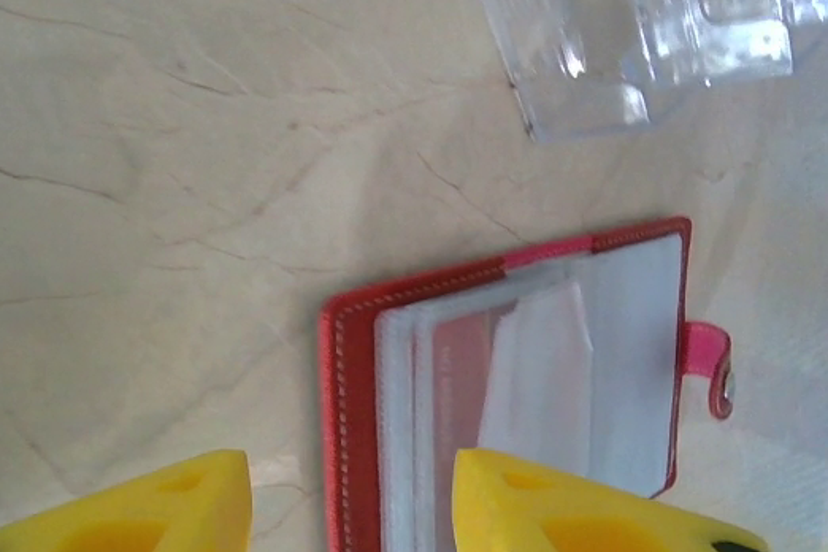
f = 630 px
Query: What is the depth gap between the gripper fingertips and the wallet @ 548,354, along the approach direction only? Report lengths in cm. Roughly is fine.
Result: approx. 8 cm
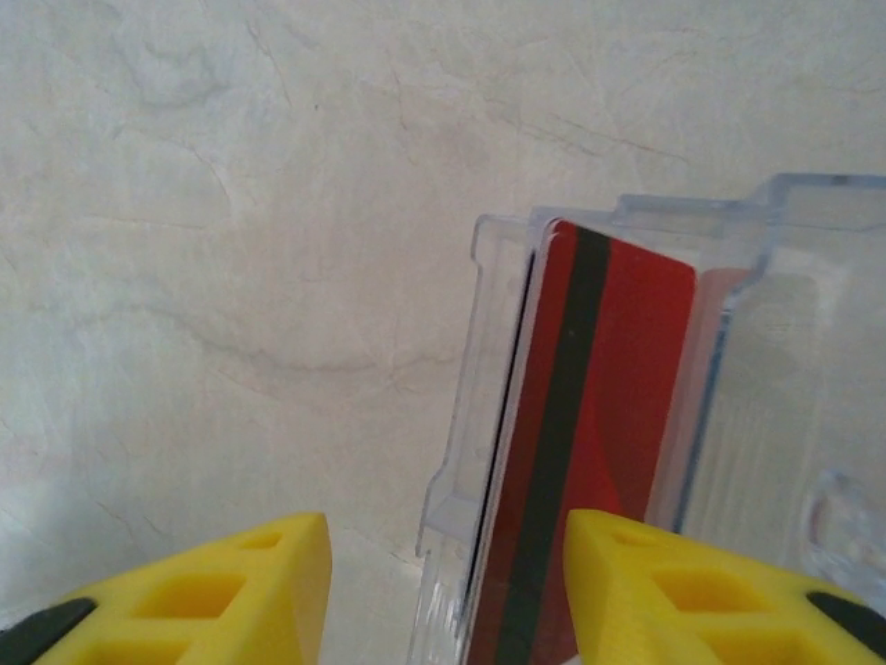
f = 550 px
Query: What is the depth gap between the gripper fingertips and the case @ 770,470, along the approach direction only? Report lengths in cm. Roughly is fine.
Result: approx. 6 cm
